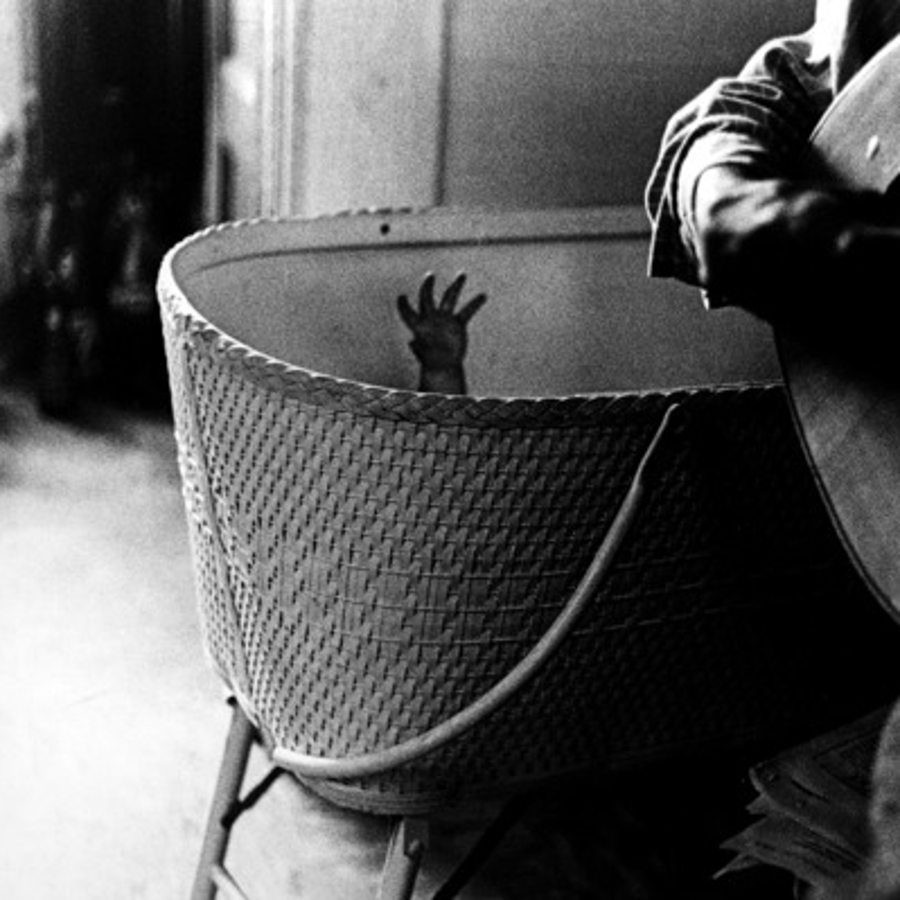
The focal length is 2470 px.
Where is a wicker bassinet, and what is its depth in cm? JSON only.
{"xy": [492, 510], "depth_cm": 205.8}
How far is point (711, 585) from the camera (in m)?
2.16
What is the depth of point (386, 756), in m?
2.12
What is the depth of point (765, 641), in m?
2.23
